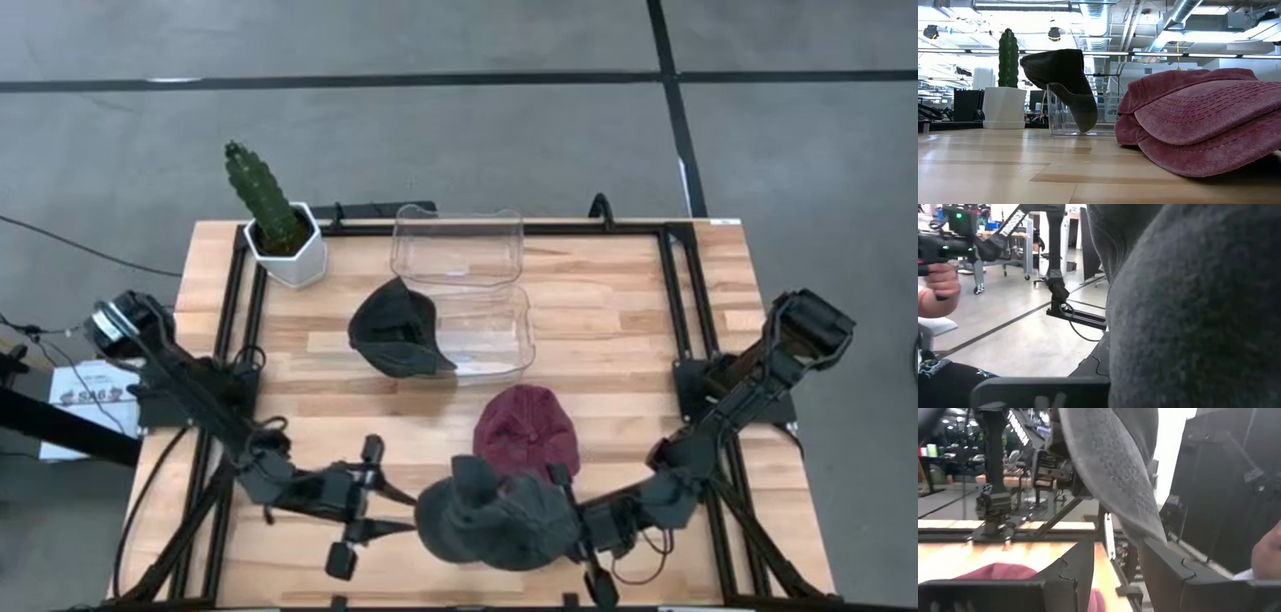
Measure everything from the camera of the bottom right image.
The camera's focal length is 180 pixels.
How would the gripper need to translate, in its own coordinates, for its tips to touch the brim at pixel <1113, 470>, in inches? Answer: left: 0.1 inches; up: 1.6 inches; forward: 0.5 inches
